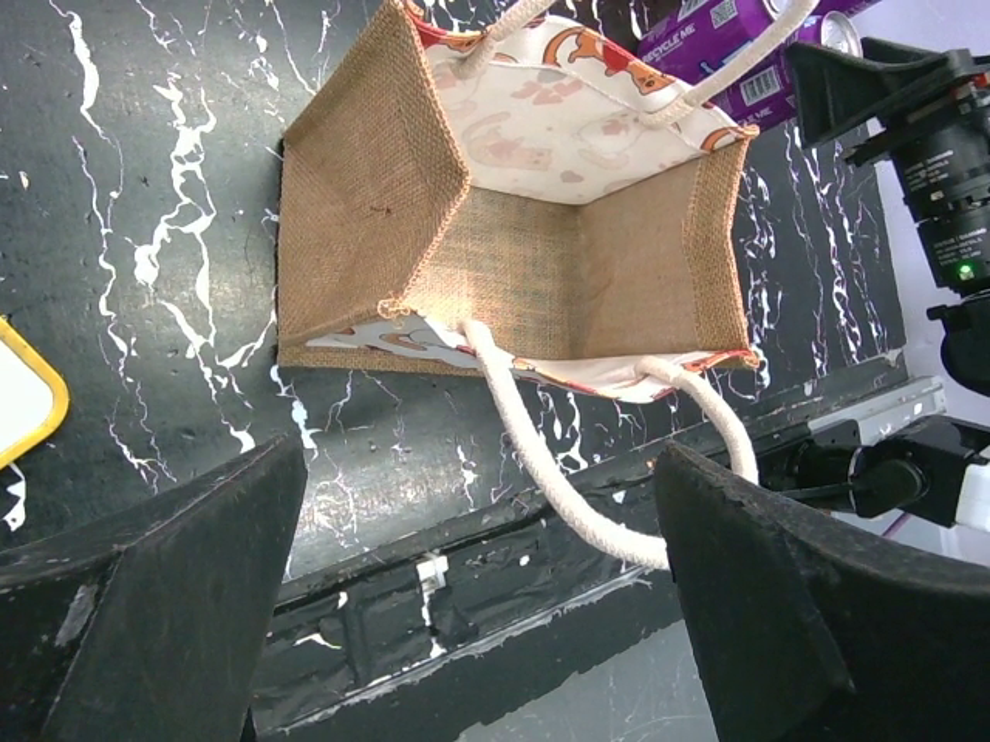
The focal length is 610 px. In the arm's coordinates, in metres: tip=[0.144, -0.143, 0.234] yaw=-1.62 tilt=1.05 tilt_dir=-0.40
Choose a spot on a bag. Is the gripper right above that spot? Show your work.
Bag: pixel (514, 176)
Going straight down, the gripper lands at: (278, 435)
Offset right in the picture: about 0.137 m
Offset up in the picture: about 0.168 m
Picture right, in the arm's axes = (cos(yaw), sin(yaw)) = (cos(-1.62), sin(-1.62)) = (-0.049, -0.999)
Picture up, in the arm's axes = (-sin(yaw), cos(yaw)) = (0.999, -0.049)
Move = offset right * picture right + offset up * picture up = 0.137 * (-0.049, -0.999) + 0.168 * (0.999, -0.049) = (0.161, -0.145) m
Target = tip + move = (0.144, -0.143) + (0.161, -0.145) = (0.305, -0.288) m
Length of the move = sqrt(0.161^2 + (-0.145)^2) = 0.217 m
Lined up (within 0.02 m)? 0.217 >= 0.02, so no
